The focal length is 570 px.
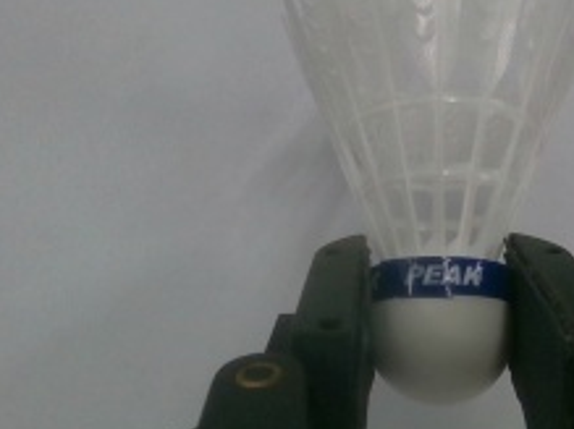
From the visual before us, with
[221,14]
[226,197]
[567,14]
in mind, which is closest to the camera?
[567,14]

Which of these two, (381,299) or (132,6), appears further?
(132,6)

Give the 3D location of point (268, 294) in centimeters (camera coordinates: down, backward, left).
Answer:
(1.9, -13.8, 0.4)

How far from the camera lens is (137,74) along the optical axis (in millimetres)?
155

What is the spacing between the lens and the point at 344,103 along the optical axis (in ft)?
0.284

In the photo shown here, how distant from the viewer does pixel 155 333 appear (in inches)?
5.10

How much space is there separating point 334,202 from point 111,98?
0.061m

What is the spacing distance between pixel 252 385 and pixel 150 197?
8.3 cm

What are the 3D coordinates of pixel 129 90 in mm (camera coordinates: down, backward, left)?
(-31, -153, 38)

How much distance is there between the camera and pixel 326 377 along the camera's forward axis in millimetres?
72

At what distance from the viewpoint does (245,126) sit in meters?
0.155

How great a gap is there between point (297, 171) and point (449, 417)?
7.4 centimetres

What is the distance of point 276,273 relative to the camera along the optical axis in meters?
0.140

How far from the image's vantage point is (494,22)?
0.257ft

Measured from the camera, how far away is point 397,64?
82 mm

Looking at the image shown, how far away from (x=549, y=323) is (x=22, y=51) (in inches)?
5.43

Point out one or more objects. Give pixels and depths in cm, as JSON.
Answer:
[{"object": "white shuttlecock", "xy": [439, 158], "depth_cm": 8.0}]

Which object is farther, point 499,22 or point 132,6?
point 132,6
